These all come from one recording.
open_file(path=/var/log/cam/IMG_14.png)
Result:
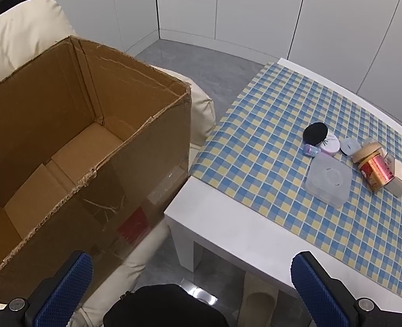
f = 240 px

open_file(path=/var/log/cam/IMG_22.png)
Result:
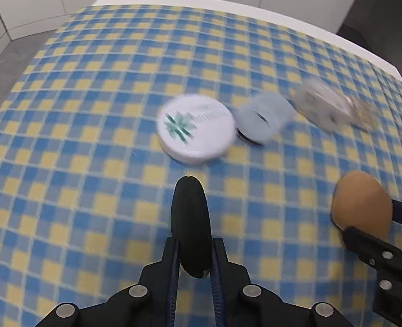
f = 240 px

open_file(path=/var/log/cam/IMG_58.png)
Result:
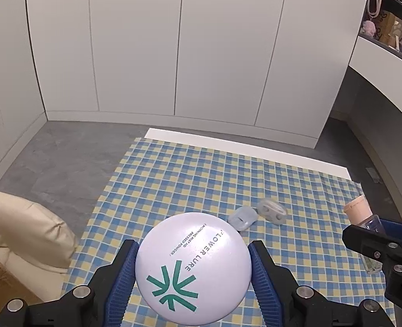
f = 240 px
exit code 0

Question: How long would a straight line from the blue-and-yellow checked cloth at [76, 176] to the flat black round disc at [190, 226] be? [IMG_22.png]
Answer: ~102 mm

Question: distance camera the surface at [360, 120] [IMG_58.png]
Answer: ~1764 mm

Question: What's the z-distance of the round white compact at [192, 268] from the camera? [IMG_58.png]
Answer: ~96 mm

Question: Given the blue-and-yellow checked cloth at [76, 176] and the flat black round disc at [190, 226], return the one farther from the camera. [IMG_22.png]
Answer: the blue-and-yellow checked cloth

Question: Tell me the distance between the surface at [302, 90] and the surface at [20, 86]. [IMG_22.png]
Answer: ~287 mm

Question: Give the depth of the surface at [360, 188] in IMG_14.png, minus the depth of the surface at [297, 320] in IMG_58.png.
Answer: 326 mm

